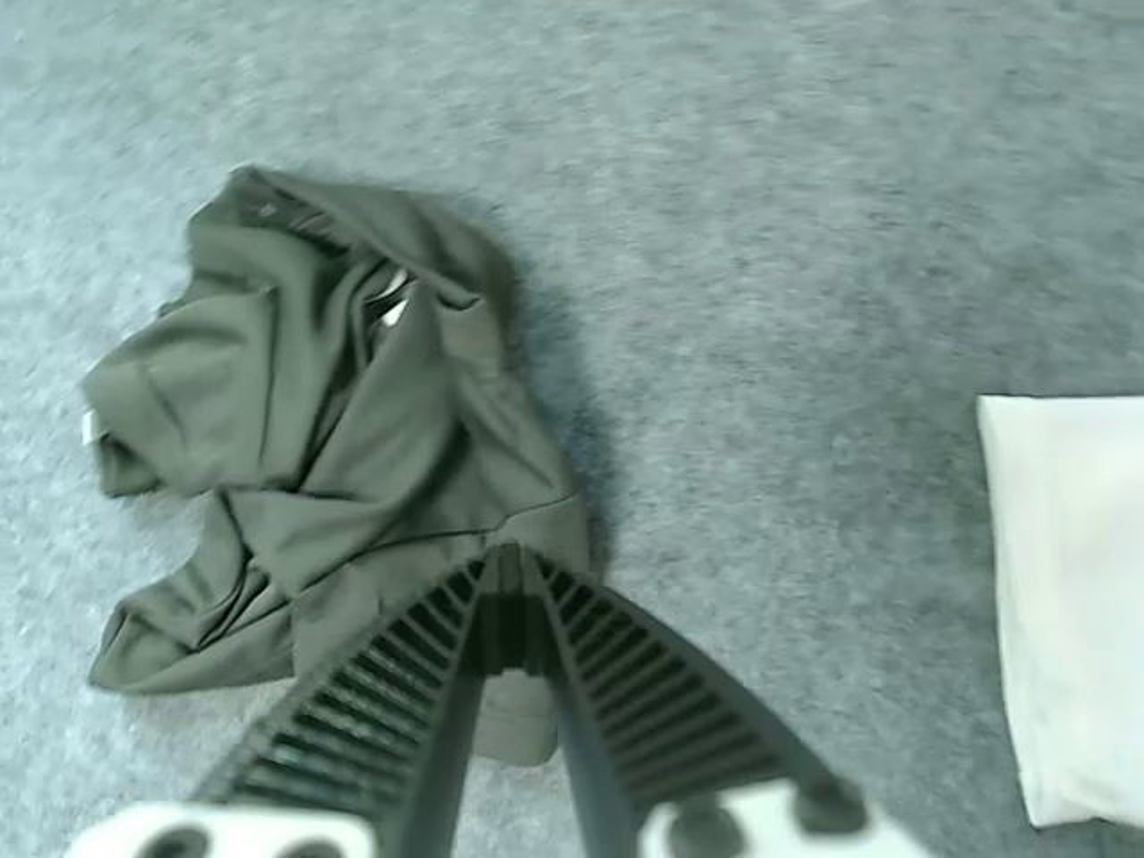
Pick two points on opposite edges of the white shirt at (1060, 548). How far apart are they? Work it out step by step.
Physical size ~ 14.5 cm
Endpoints: (1060, 399), (1060, 823)
Size in the image = 823 - 399 = 424 px
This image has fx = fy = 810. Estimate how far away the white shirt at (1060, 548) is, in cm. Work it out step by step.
Distance from the camera = focal length * physical size / size in the image = 810 * 14.5 / 424 = 27.7 cm
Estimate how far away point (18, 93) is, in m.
0.377
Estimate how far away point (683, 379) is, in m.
0.311
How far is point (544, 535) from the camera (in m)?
0.275
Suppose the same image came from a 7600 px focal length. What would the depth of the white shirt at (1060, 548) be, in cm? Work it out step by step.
Distance from the camera = focal length * physical size / size in the image = 7600 * 14.5 / 424 = 259.9 cm
